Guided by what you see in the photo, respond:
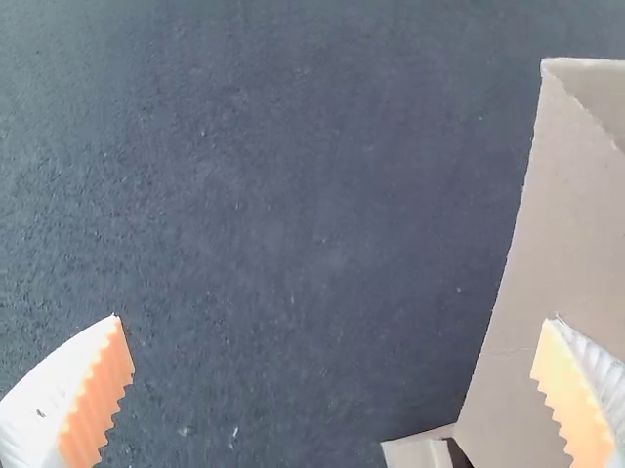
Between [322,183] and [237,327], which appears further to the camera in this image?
[322,183]

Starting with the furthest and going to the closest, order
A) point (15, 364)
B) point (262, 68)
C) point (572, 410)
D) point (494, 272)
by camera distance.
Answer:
point (262, 68) → point (494, 272) → point (15, 364) → point (572, 410)

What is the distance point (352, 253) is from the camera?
0.278 metres

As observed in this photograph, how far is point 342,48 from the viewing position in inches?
12.69

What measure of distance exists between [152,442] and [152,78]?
0.686 feet

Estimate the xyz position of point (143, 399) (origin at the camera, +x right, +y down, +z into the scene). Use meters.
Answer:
(-0.095, 0.076, 0.239)

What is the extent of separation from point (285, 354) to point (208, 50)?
0.191 m

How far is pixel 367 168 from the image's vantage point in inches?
11.64

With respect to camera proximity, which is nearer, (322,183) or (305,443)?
(305,443)

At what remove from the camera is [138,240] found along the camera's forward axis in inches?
10.41

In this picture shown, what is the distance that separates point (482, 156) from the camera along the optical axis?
31.0cm

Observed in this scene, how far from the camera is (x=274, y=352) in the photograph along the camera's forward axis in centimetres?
25.6

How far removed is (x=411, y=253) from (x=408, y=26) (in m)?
0.162

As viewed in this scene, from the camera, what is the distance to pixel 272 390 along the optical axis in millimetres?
250

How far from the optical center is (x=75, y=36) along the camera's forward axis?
302mm

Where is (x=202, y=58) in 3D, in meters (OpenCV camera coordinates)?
(-0.083, -0.115, 0.306)

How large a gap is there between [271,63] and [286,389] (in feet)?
0.624

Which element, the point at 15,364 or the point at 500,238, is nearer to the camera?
the point at 15,364

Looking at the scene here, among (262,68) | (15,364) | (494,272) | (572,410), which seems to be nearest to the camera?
(572,410)

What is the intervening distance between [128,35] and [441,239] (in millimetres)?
238

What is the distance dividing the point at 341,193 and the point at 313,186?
0.015m

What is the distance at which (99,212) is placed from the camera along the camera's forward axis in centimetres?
26.6

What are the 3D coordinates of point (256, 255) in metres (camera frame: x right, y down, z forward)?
(-0.041, 0.006, 0.271)
